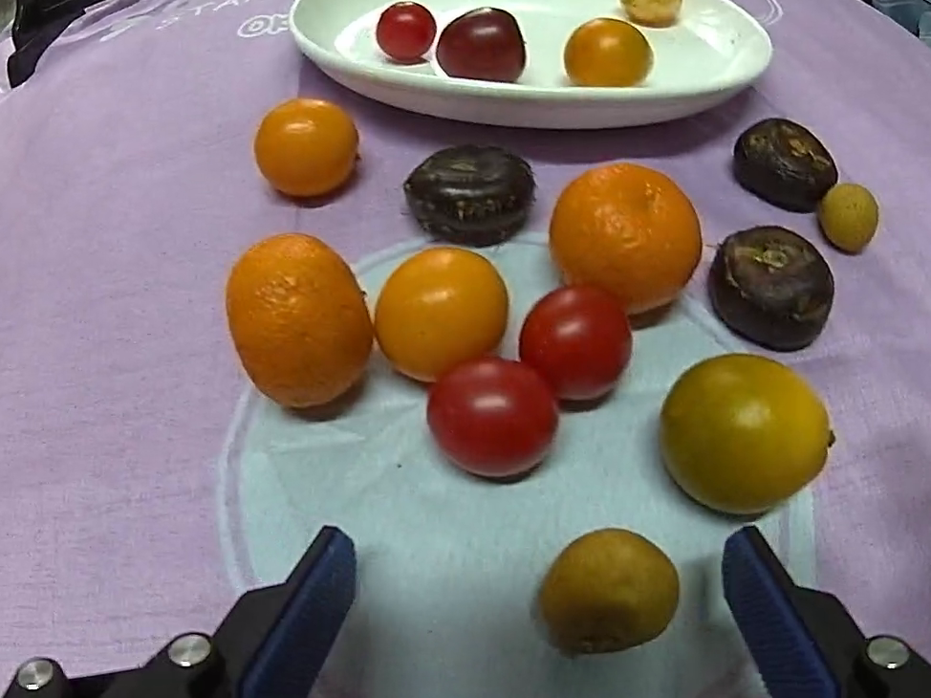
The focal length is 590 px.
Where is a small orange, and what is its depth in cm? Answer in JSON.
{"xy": [624, 229], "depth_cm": 15.4}
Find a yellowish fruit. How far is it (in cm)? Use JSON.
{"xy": [609, 592], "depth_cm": 10.8}
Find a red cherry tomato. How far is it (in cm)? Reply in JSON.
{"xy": [491, 411], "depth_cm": 13.0}
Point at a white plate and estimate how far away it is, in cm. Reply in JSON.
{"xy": [715, 53], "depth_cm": 28.7}
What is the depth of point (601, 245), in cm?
15.5
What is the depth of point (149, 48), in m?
0.280
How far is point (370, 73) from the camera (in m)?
0.193
